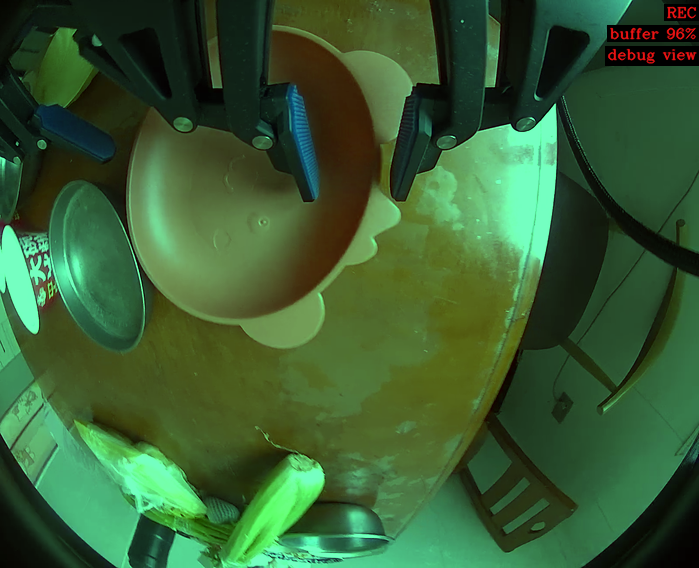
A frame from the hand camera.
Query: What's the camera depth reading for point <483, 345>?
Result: Roughly 17.8 cm.
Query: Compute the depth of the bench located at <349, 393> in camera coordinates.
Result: Roughly 18.5 cm.
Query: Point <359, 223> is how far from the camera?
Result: Roughly 11.8 cm.
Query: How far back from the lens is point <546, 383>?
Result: Roughly 76.3 cm.
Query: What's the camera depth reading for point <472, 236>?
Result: Roughly 15.2 cm.
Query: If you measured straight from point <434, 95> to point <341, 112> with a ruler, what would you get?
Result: Roughly 5.7 cm.
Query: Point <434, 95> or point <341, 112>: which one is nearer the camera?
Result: Point <434, 95>.
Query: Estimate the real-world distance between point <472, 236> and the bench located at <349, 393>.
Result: Roughly 14.1 cm.
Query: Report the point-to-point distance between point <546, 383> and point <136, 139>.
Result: Roughly 122.4 cm.
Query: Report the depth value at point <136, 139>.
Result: Roughly 9.8 cm.
